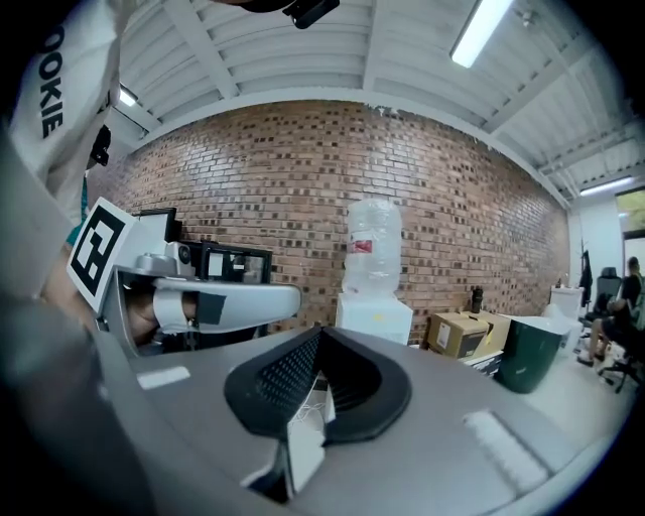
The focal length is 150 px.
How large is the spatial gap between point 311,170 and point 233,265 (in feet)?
2.650

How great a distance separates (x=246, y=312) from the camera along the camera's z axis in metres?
0.100

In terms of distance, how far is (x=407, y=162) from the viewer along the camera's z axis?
981 millimetres

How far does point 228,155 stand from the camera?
1.033 meters

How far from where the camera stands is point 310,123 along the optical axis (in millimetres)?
1012

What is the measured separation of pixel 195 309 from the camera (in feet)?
0.276

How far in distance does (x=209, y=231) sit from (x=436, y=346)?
6.052 ft

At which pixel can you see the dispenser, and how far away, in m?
[375,315], 0.552 m

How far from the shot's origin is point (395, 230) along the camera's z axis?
0.605 meters

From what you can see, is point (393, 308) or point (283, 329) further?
point (283, 329)

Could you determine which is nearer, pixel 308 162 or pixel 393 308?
pixel 393 308

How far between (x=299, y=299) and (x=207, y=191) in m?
1.421

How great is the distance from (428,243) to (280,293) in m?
1.168

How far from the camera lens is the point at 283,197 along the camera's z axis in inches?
39.49

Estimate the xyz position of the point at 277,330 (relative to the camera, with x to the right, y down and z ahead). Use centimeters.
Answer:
(-31.4, 52.2, 97.7)

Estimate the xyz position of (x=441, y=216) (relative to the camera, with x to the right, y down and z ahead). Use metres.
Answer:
(0.900, -0.295, 0.964)

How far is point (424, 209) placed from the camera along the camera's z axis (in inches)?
38.21
